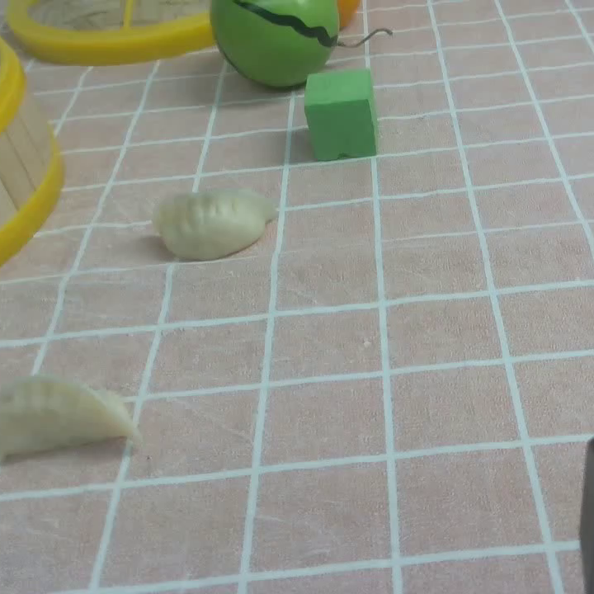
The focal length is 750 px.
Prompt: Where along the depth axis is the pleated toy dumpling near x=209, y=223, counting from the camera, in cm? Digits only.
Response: 34.9

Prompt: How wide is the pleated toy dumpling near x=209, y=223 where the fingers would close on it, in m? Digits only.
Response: 0.032

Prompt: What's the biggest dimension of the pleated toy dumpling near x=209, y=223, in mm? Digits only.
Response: 57

